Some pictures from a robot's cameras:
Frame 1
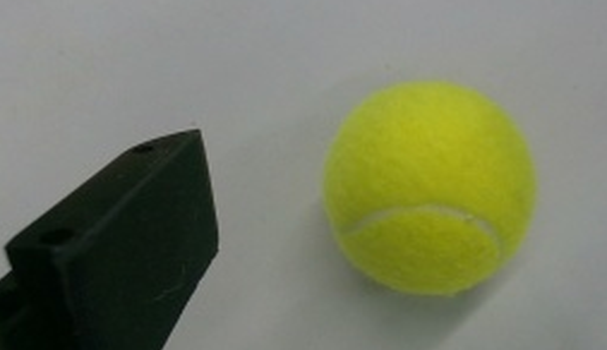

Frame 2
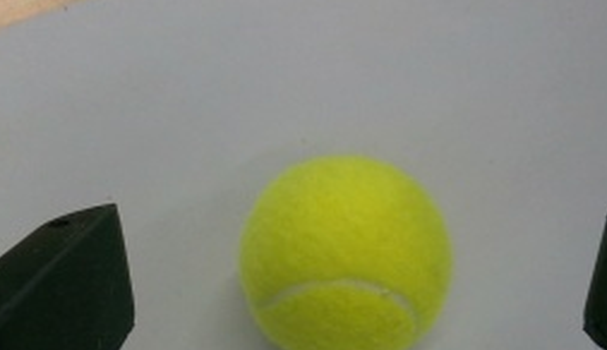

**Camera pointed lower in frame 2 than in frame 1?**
No

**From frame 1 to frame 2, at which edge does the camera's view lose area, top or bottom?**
Bottom

